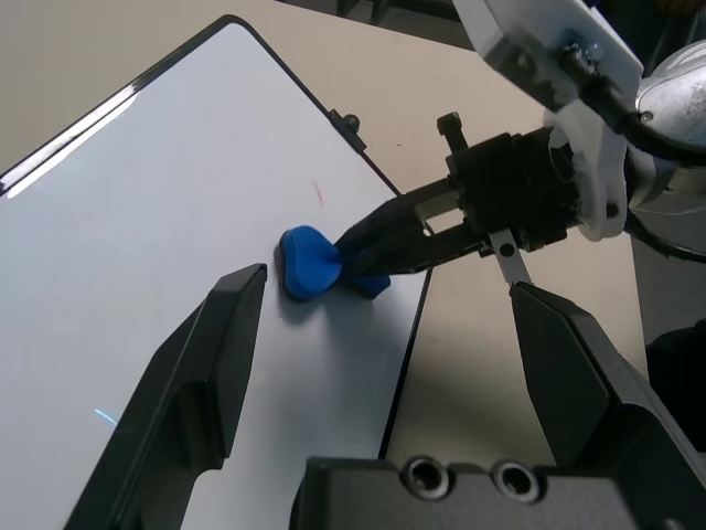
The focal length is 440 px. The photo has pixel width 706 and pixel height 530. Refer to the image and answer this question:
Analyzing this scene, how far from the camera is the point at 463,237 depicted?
0.229 metres

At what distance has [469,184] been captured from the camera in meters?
0.216

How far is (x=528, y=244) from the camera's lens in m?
0.219

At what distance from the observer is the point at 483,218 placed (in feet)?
0.712

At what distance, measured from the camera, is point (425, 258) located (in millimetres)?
243

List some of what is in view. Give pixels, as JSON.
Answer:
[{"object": "eraser", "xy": [310, 264]}]

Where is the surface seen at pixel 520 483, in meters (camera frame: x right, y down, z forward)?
(0.023, 0.030, 0.060)

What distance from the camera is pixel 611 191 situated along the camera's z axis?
7.51 inches

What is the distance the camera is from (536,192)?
20.5 cm

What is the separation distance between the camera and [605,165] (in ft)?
0.602
